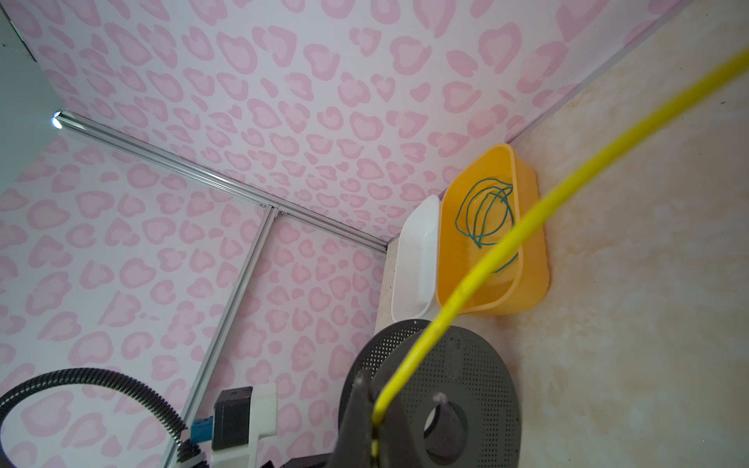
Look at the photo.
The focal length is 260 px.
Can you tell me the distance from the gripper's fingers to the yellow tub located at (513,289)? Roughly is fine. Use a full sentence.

The distance from the fingertips to the yellow tub located at (513,289) is 259 mm.

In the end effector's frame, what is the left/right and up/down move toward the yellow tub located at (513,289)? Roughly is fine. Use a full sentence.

The sideways and vertical offset from the gripper's axis to the yellow tub located at (513,289) is 163 mm to the right and 98 mm down.

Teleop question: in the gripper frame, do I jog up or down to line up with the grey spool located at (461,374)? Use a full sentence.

In the gripper's own frame, pointing straight at the grey spool located at (461,374) requires the gripper to move down.

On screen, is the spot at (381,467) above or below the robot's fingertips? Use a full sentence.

In the image, the spot at (381,467) is below the robot's fingertips.

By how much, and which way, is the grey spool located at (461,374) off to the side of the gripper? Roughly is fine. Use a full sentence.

The lateral offset of the grey spool located at (461,374) from the gripper fingertips is 99 mm to the right.

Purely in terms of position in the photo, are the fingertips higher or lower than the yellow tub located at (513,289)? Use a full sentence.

In the photo, the fingertips appear lower than the yellow tub located at (513,289).

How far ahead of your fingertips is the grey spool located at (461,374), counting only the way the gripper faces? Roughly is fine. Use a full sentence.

The forward offset of the grey spool located at (461,374) from the gripper's fingertips along the gripper's pointing direction is 128 mm.

